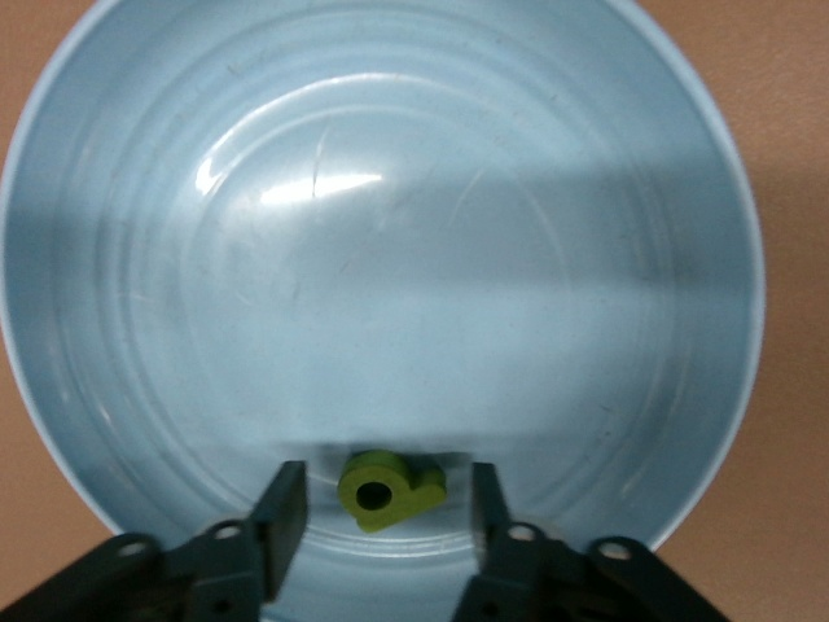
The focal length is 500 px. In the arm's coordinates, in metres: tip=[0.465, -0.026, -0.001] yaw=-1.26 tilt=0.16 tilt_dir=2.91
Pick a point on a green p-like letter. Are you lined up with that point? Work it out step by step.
Green p-like letter: pixel (390, 490)
Where the gripper would land: (387, 506)
Offset right in the picture ≈ 0.002 m
Offset up in the picture ≈ 0.007 m
Picture right, in the arm's axes = (cos(yaw), sin(yaw)) = (cos(-1.26), sin(-1.26)) = (0.306, -0.952)
Picture up, in the arm's axes = (-sin(yaw), cos(yaw)) = (0.952, 0.306)
Move = offset right · picture right + offset up · picture up = 0.002 · (0.306, -0.952) + 0.007 · (0.952, 0.306) = (0.007, 0.000) m
New position = tip + move = (0.465, -0.026) + (0.007, 0.000) = (0.472, -0.026) m
Distance to move = √(0.007² + 0.000²) = 0.007 m
Lined up (within 0.02 m)? 0.007 < 0.02, so yes
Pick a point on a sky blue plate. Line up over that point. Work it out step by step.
Sky blue plate: pixel (390, 193)
Where the gripper would land: (387, 506)
Offset right in the picture ≈ 0.005 m
Offset up in the picture ≈ 0.099 m
Picture right, in the arm's axes = (cos(yaw), sin(yaw)) = (cos(-1.26), sin(-1.26)) = (0.306, -0.952)
Picture up, in the arm's axes = (-sin(yaw), cos(yaw)) = (0.952, 0.306)
Move = offset right · picture right + offset up · picture up = 0.005 · (0.306, -0.952) + 0.099 · (0.952, 0.306) = (0.096, 0.026) m
New position = tip + move = (0.465, -0.026) + (0.096, 0.026) = (0.561, 0.000) m
Distance to move = √(0.096² + 0.026²) = 0.099 m
Lined up before moving (within 0.02 m)? 0.099 ≥ 0.02, so no
